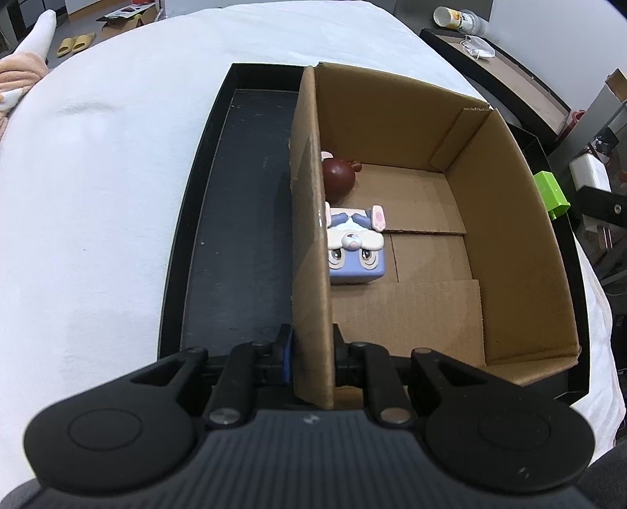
What's the distance to the point at (359, 42) from the camera position? Roughly is fine. Don't use digits. Answer: thirty-six centimetres
What's the distance from my viewpoint to the brown-headed figurine at (339, 177)? Roughly is fine. Don't use digits. Answer: twenty centimetres
Could you work out the distance between the purple bunny cube at (354, 247) and the cardboard box at (505, 219)? Roughly is fine. Don't use digits. Answer: twelve centimetres
Order the purple bunny cube at (354, 247) and the point at (477, 203) by distance to the camera: which is closest? Answer: the purple bunny cube at (354, 247)
What's the length of the vector from the brown-headed figurine at (339, 177) to the shallow black tray at (235, 219)? Roughly is fine. Don't use digits. Answer: eight centimetres
So how far away from us is the cardboard box at (505, 219) in this picture? Roughly is fine. Don't use digits. Answer: eighteen centimetres
In this picture, how far from the camera is the point at (354, 229)? Roughly is fine. Don't use digits. Answer: seventeen centimetres
Quick one: depth of the point at (196, 227)? Roughly is fine. Don't use digits. Answer: twenty centimetres
